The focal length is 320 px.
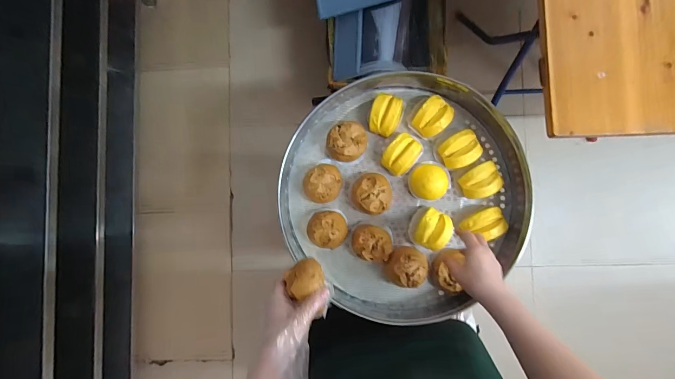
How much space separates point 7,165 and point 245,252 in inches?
31.23

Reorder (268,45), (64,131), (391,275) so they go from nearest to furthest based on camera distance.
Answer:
(391,275)
(64,131)
(268,45)

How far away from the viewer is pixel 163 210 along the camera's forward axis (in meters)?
1.294

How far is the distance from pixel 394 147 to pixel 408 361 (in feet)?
1.366

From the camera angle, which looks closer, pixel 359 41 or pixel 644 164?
pixel 359 41

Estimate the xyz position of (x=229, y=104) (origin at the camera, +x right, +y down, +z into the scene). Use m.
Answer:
(-0.459, -0.364, 1.348)

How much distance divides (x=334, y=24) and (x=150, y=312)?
1311 mm

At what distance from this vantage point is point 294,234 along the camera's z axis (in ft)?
2.422

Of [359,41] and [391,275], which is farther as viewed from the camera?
[359,41]

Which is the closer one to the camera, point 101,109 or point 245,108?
point 101,109

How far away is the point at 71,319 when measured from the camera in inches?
38.10

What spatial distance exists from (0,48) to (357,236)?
963 mm

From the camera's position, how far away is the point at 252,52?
137.1cm

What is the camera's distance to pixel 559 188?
5.558 ft

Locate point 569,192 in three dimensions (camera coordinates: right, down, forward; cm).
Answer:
(122.1, 1.6, 166.6)

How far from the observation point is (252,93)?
1.394 metres

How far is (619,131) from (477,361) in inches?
18.66

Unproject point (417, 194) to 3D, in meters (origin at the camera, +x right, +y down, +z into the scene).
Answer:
(0.178, 0.010, 0.705)

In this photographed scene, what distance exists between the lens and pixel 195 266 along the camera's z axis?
1329 millimetres

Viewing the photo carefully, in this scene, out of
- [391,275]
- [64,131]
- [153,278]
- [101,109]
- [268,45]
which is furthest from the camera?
[268,45]

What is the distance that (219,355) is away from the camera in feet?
4.262

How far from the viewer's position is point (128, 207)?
122.4 cm

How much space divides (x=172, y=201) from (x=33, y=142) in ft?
1.687
